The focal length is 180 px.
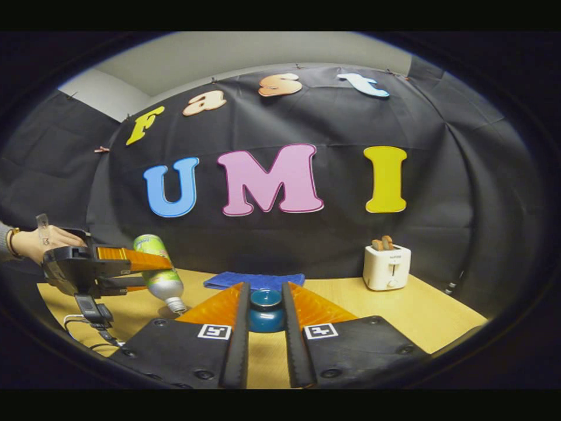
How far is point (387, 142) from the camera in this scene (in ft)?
1.630

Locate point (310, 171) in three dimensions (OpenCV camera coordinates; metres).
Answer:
(0.103, -0.152, 0.580)

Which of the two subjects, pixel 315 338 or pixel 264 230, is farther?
pixel 264 230

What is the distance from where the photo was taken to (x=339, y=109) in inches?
20.56

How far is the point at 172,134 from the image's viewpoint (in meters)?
0.679

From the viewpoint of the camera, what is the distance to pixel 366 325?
59mm

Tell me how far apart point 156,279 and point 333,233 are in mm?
544

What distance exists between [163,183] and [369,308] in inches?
38.73

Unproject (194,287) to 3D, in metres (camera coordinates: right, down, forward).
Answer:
(-0.329, 0.338, 0.564)

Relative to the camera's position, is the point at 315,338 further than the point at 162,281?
No

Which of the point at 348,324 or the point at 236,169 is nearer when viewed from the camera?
the point at 348,324

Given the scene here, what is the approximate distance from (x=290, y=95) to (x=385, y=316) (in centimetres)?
86.8

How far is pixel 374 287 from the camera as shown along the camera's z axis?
40.6cm

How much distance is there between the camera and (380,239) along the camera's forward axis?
1.804 feet

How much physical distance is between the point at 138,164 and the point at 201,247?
0.628 meters

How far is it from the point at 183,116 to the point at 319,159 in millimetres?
714

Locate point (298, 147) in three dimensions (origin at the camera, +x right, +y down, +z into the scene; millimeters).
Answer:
(68, -251, 576)

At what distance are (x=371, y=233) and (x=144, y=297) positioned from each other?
2.801 ft

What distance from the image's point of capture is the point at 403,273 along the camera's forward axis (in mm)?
371

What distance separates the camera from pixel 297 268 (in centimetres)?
64.7

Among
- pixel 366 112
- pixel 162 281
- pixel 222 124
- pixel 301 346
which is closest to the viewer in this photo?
pixel 301 346

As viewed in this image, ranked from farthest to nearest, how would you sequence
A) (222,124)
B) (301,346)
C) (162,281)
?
1. (222,124)
2. (162,281)
3. (301,346)

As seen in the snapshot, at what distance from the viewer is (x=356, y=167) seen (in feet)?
1.778
